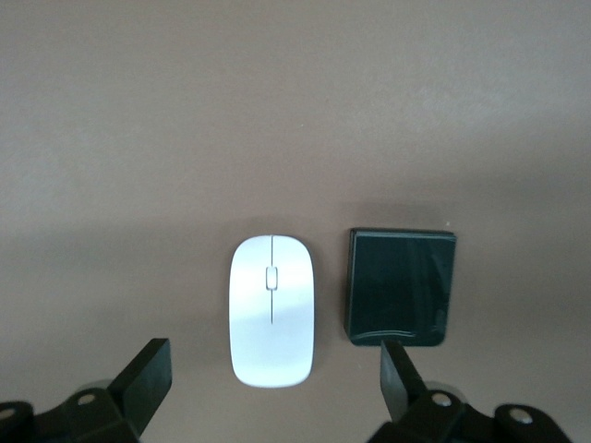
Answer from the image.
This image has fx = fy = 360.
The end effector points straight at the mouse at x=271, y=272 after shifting 0.7 cm to the left and 2.6 cm up.
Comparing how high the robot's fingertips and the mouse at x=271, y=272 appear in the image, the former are lower.
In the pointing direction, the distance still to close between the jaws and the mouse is 7.0 cm.
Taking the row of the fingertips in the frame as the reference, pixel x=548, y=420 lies below it.
